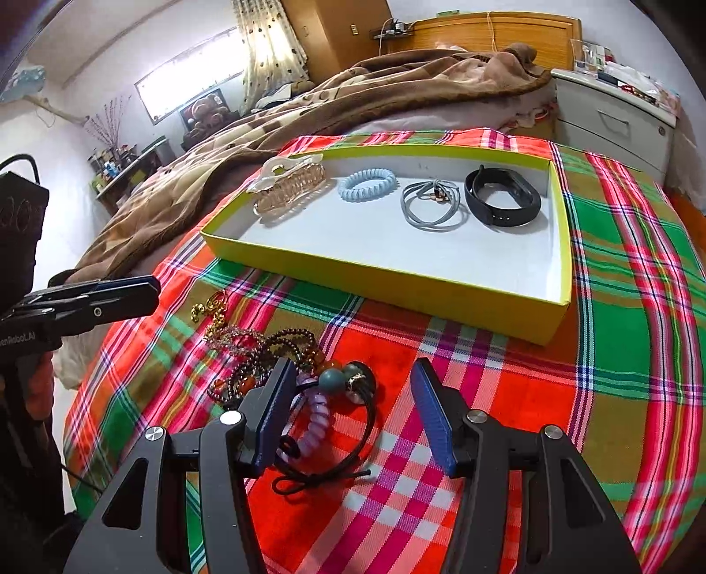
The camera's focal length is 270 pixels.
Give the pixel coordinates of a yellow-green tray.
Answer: [397, 287]
